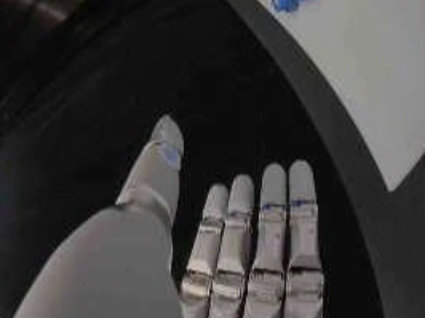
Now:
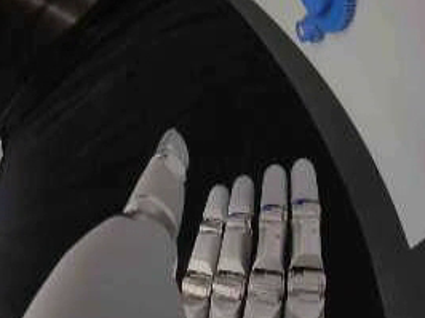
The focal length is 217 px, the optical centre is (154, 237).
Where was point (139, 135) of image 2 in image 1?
[131, 126]
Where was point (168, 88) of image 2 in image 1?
[158, 79]
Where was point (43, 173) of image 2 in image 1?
[37, 169]
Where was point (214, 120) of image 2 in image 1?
[205, 108]
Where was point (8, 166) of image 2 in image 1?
[2, 165]
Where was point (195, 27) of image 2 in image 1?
[184, 19]
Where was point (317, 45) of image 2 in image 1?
[291, 14]
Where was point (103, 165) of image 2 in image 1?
[95, 158]
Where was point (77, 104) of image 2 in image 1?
[69, 100]
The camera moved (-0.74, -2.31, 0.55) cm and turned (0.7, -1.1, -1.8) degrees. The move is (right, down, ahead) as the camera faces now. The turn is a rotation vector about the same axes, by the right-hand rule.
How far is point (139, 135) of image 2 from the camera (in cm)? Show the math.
Match in image 1: (131, 126)
Lens distortion: too large to triangulate
Estimated depth ≈ 83.6 cm
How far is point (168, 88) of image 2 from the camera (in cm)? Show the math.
Match in image 1: (158, 79)
Lens distortion: too large to triangulate
Estimated depth ≈ 81.8 cm
